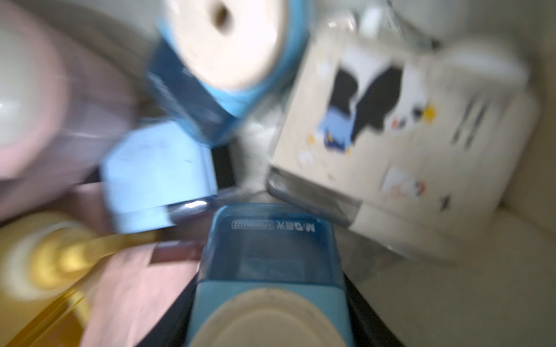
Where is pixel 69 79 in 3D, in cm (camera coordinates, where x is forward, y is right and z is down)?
(8.7, -9.1, -3.9)

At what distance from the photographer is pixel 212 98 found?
9.5cm

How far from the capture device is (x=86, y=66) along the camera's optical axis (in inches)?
3.82

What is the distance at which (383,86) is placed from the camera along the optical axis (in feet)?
0.222

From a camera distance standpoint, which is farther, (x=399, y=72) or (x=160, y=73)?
(x=160, y=73)

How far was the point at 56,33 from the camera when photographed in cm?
9.2

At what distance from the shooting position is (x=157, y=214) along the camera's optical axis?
0.123m

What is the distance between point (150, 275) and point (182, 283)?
19mm

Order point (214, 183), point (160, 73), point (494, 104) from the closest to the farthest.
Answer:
point (494, 104), point (160, 73), point (214, 183)

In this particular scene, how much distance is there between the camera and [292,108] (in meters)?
0.075

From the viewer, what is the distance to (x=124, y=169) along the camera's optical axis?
0.124 metres

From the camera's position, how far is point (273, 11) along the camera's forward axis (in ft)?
0.224

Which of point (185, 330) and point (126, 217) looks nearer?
point (185, 330)

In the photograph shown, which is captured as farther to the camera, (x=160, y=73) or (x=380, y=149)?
(x=160, y=73)

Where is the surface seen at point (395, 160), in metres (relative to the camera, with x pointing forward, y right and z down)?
(0.070, 0.044, -0.003)

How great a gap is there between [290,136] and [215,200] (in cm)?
7.1

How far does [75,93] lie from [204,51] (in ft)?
0.218

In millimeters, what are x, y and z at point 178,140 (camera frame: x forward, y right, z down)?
(120, -57, -18)

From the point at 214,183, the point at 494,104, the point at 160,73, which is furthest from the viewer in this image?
the point at 214,183

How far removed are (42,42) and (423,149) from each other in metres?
0.156

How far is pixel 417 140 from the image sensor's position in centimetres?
6.7

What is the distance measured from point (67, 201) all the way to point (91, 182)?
0.016 metres

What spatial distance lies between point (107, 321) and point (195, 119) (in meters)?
0.106
